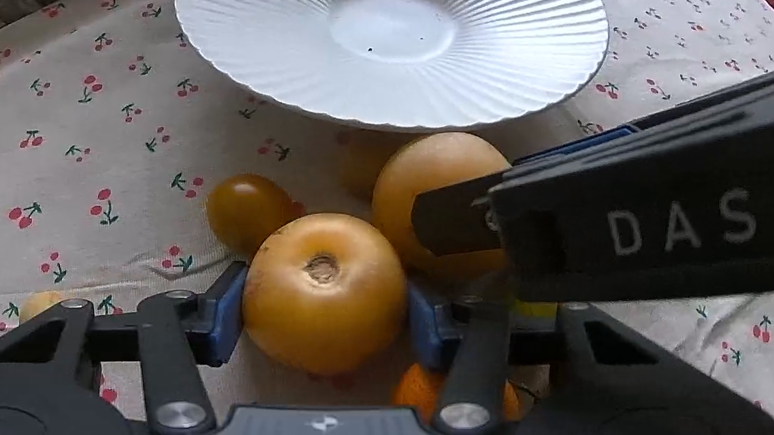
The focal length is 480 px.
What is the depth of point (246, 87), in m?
0.165
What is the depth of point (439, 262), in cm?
14.2
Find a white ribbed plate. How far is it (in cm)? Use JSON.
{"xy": [358, 6], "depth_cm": 25.4}
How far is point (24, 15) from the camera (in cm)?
26.9
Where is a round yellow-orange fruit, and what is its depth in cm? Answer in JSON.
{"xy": [325, 286], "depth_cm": 12.3}
